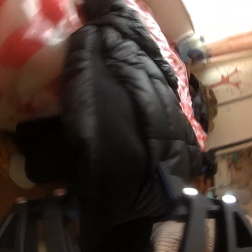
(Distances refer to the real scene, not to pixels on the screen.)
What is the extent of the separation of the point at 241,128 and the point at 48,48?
199.5 centimetres

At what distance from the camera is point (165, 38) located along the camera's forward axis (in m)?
1.038

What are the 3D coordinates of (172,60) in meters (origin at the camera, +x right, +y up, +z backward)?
(0.426, 0.597, -1.119)

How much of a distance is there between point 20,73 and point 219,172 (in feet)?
6.566

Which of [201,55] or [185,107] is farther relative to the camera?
[201,55]

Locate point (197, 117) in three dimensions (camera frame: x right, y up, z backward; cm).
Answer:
(67.5, 8.3, -119.5)

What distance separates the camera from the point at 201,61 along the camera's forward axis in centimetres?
159.7

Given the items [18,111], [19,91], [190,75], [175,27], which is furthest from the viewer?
[190,75]

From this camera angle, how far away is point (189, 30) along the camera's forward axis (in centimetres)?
122.9

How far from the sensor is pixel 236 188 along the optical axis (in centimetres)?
136.3

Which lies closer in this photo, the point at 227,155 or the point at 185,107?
the point at 185,107

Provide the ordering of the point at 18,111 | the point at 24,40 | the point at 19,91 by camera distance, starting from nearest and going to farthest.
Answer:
the point at 24,40 → the point at 19,91 → the point at 18,111

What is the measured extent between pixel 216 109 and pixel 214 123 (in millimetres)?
197

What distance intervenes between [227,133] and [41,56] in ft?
6.393

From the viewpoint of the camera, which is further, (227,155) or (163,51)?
(227,155)

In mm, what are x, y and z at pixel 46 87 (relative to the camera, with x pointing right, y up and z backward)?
(-116, 58, -174)

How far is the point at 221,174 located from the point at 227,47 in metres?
1.661

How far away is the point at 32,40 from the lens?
112 mm

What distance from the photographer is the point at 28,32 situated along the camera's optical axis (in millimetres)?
101

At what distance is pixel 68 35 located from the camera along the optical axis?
0.160 meters

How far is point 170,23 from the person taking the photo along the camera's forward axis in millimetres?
1152

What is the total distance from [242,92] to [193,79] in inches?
31.05

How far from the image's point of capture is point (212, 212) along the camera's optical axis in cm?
6.2
